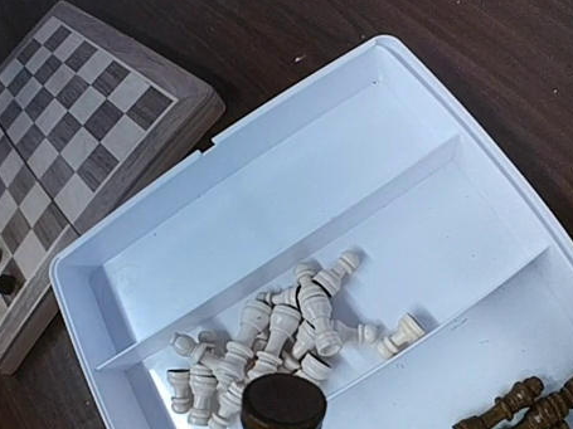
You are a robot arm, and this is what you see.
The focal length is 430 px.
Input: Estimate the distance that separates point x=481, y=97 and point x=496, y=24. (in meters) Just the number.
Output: 0.075
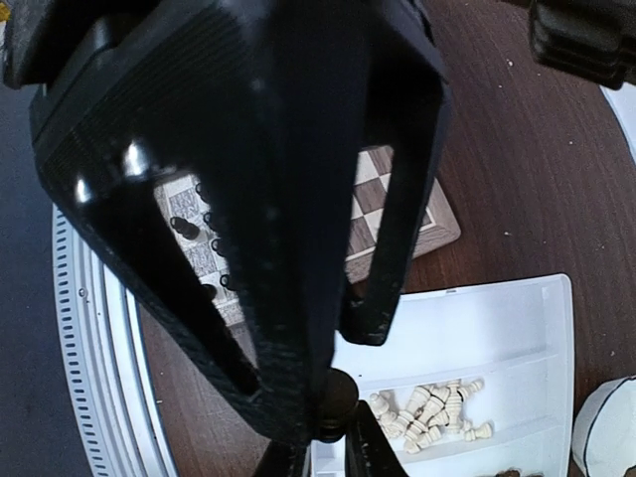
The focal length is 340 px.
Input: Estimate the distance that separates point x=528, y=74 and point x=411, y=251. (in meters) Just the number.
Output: 0.458
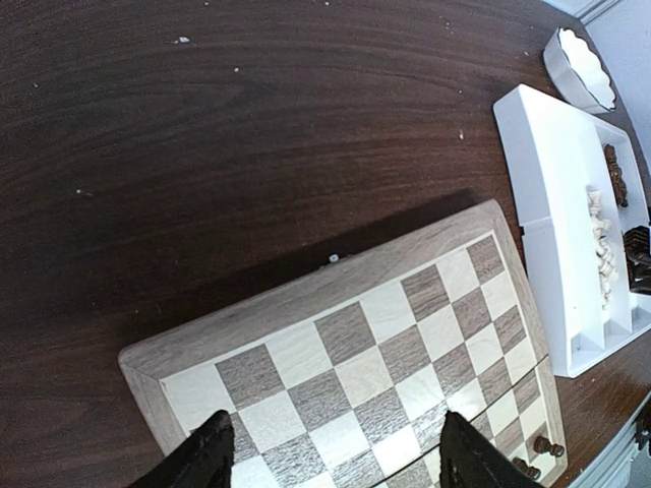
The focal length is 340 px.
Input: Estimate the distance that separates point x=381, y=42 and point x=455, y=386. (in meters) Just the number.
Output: 0.298
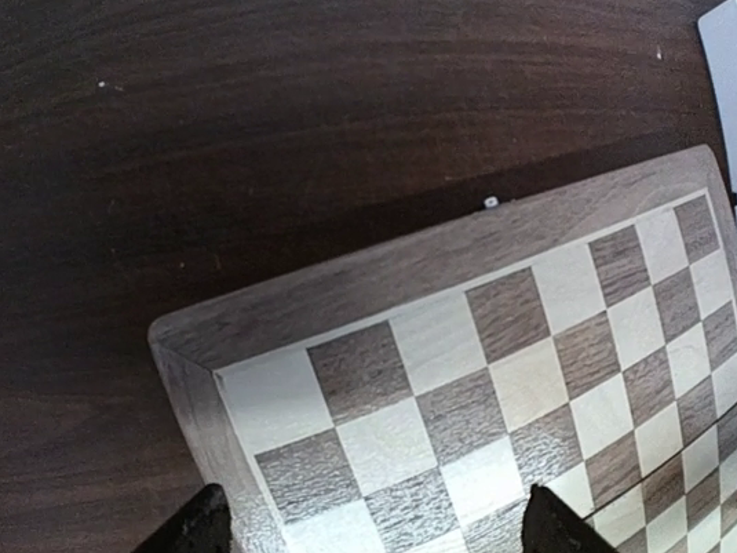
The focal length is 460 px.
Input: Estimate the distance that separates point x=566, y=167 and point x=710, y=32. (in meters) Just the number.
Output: 0.181
